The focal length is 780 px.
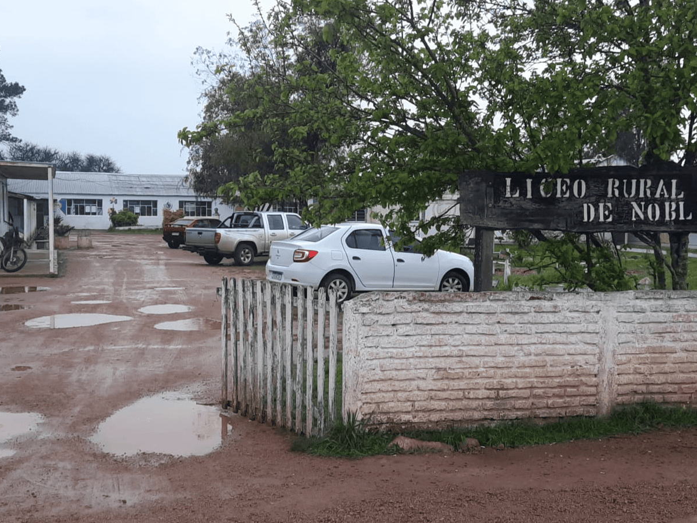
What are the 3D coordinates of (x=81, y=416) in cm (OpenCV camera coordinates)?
(-247, 144, 732)

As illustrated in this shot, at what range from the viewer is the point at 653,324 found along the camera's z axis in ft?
22.1

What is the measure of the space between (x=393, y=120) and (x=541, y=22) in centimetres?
205

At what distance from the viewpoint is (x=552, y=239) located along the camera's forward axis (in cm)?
770

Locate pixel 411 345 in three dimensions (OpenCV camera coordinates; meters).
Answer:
(0.51, 0.68, 6.25)

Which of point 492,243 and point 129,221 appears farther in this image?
point 129,221

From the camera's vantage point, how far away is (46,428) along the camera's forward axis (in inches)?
272

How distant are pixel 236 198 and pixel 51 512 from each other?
3.64 m

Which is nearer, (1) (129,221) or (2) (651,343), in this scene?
(2) (651,343)

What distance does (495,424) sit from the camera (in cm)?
647

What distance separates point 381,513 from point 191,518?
1.17 m

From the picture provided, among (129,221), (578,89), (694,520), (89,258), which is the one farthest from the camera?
(129,221)

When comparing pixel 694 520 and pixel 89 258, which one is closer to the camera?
pixel 694 520

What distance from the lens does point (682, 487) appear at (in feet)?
17.2

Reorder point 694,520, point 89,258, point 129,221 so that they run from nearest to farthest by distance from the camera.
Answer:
point 694,520 < point 89,258 < point 129,221

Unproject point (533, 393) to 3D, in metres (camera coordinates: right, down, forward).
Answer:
(1.55, 1.11, 6.53)

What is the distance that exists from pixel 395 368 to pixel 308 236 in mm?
9319

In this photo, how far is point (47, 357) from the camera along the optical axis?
1008 cm

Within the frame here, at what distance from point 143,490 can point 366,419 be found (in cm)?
178

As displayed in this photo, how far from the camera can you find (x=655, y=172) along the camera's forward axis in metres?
7.05

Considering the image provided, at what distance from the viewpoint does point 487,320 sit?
6387mm

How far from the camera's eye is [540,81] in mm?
6463

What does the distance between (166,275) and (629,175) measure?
16873mm
